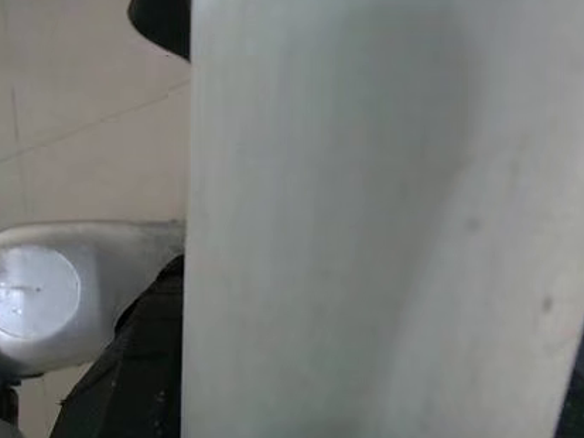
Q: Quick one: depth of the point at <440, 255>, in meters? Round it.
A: 0.05
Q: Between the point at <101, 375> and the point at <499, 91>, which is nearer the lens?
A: point at <499, 91>
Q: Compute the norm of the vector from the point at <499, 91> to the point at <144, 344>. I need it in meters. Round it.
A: 0.05
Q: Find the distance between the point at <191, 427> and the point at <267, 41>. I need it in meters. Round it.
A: 0.04
